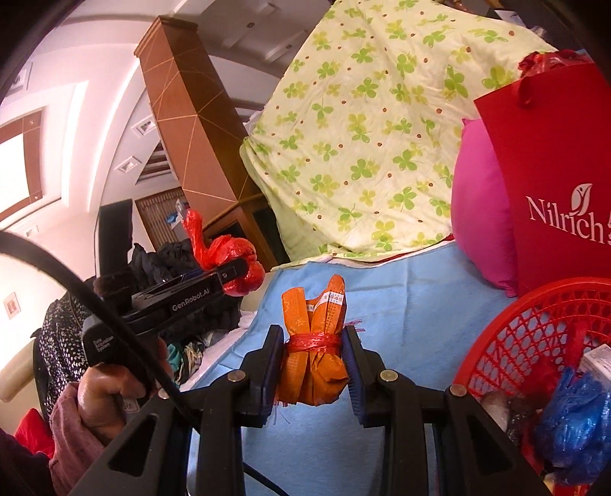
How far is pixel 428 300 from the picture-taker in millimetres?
445

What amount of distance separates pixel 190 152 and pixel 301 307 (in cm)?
137.6

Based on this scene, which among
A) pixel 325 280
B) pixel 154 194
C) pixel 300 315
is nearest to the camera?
pixel 300 315

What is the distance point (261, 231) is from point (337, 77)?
0.888 metres

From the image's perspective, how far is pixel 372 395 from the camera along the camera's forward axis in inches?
2.82

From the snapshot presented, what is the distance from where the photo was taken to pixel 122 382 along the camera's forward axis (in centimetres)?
11.6

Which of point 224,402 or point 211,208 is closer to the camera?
point 224,402

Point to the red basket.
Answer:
[535,328]

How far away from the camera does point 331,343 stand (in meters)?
0.110

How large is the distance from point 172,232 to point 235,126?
3716mm

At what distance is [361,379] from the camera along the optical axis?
0.254 ft

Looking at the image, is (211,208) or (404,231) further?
(211,208)

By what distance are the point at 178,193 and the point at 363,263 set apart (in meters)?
4.923

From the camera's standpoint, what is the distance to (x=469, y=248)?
17.47 inches

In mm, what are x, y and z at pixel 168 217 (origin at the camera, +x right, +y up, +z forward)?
(-2891, 1057, 4112)

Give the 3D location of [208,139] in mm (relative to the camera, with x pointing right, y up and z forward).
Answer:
(-536, 690, 1026)

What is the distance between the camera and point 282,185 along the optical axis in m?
1.104

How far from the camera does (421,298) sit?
46.5cm
